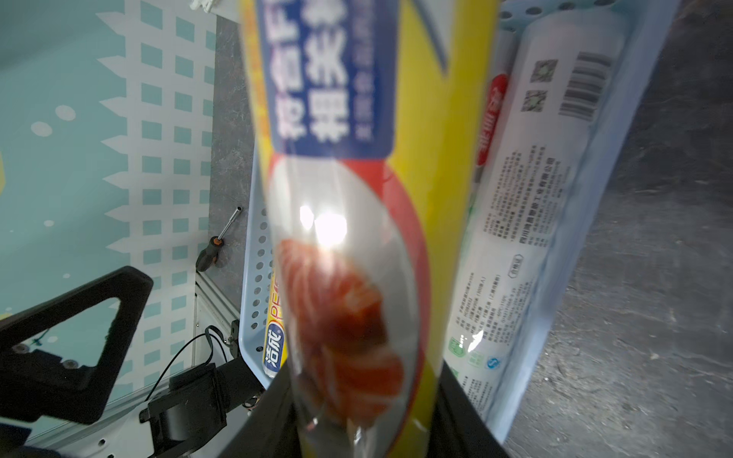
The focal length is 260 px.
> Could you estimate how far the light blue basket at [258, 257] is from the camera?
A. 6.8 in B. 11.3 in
B. 11.3 in
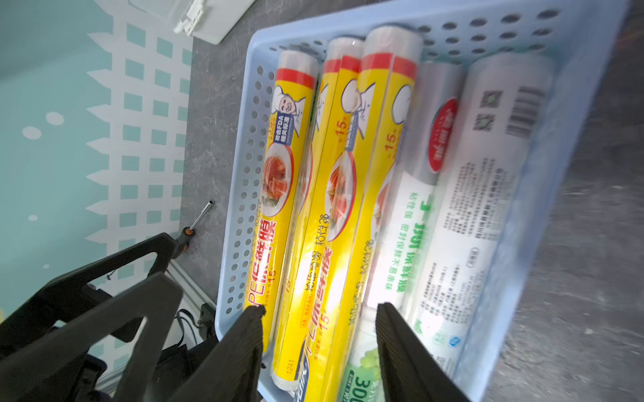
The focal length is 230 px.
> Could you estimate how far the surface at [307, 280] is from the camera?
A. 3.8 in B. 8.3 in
B. 8.3 in
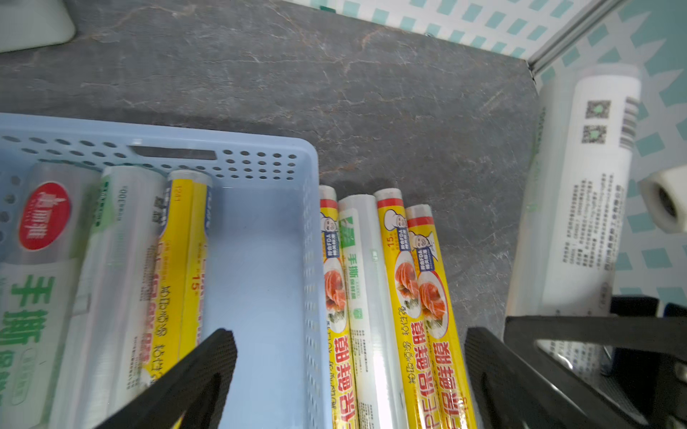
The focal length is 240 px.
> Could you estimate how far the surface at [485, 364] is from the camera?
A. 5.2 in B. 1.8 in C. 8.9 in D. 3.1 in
D. 3.1 in
